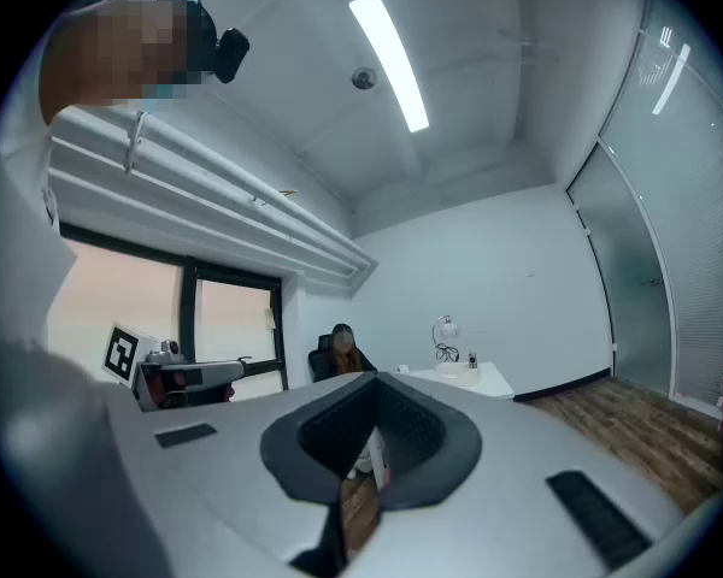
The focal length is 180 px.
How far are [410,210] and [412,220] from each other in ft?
0.915

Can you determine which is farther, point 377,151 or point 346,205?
point 346,205

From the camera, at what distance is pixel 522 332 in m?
1.537

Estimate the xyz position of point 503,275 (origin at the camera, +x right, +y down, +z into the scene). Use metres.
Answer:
(1.588, -0.151, 1.714)

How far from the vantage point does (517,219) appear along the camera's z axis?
166.8cm

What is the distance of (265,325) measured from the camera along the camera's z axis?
170.8 cm

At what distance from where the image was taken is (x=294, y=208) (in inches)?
47.90

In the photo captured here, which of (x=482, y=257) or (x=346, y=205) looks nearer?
(x=482, y=257)

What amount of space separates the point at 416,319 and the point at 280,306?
5.134ft

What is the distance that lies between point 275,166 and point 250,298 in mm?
1413

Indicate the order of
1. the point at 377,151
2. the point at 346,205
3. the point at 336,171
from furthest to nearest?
the point at 346,205, the point at 336,171, the point at 377,151

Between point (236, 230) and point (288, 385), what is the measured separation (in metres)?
1.528

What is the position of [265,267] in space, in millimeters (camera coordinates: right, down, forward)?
(-900, -194, 1617)

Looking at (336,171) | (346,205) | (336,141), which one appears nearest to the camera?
(336,141)

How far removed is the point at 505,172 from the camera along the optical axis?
1.866 meters

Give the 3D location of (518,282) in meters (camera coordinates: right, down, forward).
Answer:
(1.739, -0.066, 1.618)

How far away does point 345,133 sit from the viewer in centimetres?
180.1

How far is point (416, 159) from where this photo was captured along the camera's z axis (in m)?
2.095

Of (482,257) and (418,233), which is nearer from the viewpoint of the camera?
(482,257)

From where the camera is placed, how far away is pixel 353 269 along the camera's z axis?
8.864ft

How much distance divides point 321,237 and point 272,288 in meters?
0.730

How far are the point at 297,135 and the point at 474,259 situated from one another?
2560 millimetres

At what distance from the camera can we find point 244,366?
208 millimetres
